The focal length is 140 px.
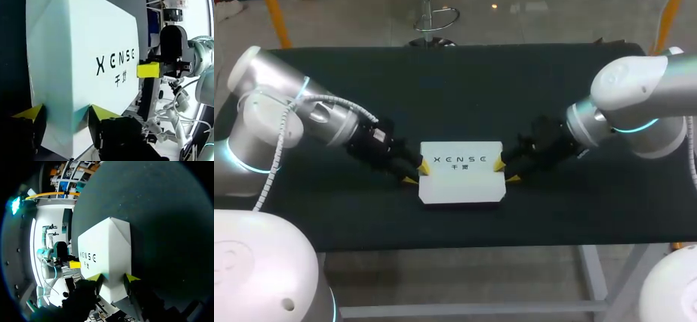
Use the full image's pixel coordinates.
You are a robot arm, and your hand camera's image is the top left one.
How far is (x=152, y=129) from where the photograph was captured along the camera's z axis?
179.3 cm

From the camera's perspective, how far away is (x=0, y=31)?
7.2 cm

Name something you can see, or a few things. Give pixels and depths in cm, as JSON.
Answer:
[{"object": "box", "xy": [77, 64], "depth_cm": 9.6}]

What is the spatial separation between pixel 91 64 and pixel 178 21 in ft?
15.664

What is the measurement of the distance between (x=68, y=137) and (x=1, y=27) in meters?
0.099

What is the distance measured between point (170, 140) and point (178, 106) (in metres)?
0.452

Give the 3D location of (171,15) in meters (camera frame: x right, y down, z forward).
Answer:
(2.052, -1.748, 3.618)

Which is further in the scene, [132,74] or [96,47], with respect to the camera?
[132,74]

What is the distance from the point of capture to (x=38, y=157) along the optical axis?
0.422 ft

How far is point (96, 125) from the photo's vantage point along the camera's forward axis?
0.319 feet

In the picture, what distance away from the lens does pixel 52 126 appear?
0.105m

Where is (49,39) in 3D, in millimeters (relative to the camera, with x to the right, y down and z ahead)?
(-38, -28, 87)

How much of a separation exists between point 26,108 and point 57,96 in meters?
0.035

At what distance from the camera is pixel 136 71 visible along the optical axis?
10.40 inches

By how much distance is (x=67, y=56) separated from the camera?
8.9 cm

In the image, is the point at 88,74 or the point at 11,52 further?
the point at 88,74

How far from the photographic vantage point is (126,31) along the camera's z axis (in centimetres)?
19.1

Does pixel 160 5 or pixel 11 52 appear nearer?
pixel 11 52
